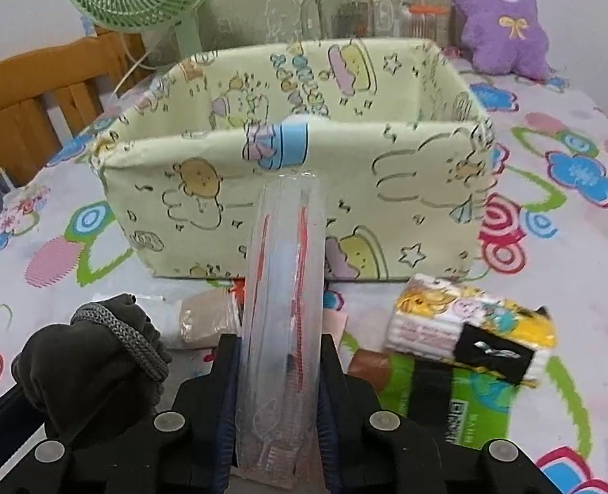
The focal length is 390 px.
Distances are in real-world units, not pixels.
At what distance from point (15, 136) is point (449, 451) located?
1042 millimetres

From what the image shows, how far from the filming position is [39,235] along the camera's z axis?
0.297m

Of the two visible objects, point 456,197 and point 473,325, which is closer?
point 473,325

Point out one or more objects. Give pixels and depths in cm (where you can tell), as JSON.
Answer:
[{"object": "pale yellow fabric box", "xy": [394, 200], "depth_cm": 17.6}, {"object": "clear plastic packet", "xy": [281, 308]}, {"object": "green packet", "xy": [442, 404], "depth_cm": 14.0}, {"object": "yellow tissue pack", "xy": [473, 327], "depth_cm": 14.3}, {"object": "glass jar", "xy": [344, 1]}, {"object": "purple plush", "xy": [500, 16], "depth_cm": 42.1}]

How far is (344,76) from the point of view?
0.276 meters

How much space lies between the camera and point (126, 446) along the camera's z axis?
0.218 feet

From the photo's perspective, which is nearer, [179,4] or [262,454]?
[262,454]

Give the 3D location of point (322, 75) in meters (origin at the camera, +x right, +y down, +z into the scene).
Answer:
(0.016, -0.130, 0.277)

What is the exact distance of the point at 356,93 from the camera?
0.928 ft

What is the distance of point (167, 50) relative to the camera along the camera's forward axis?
0.618 metres

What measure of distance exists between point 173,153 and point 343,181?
7.7 centimetres

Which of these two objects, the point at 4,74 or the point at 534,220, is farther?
the point at 4,74

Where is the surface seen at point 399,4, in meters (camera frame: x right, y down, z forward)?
(0.165, -0.398, 0.543)

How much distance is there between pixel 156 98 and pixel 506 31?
466mm

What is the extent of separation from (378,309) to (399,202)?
6.2 centimetres

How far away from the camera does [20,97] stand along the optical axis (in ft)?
2.181

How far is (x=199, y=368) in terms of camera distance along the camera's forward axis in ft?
0.620

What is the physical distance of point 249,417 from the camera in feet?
0.323
